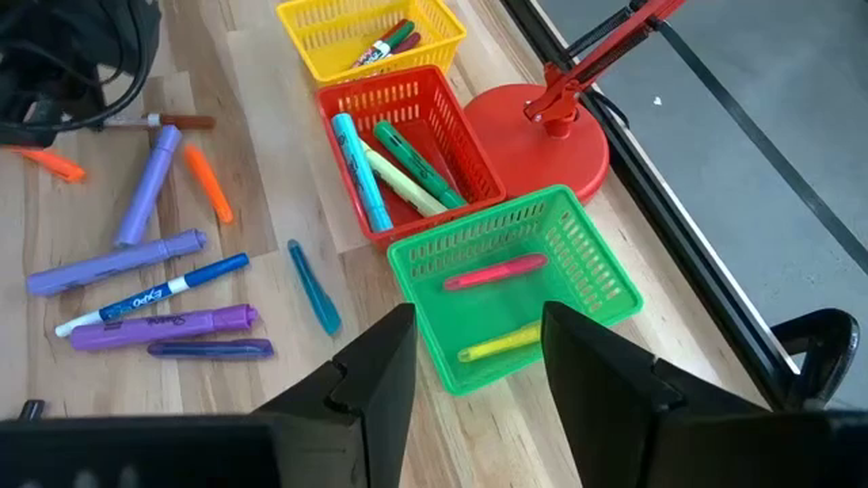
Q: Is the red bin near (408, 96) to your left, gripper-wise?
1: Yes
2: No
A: 1
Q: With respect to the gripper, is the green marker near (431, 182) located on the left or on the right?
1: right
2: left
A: 2
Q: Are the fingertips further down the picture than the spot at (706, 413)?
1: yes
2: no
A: 2
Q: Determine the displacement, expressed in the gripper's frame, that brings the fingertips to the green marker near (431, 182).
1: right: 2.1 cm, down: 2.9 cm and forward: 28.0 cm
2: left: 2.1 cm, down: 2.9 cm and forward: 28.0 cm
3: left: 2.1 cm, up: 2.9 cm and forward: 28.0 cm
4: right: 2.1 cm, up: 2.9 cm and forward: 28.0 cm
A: 2
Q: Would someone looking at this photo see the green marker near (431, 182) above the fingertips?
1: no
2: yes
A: 2
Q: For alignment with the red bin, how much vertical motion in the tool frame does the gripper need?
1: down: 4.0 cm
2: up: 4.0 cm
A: 2
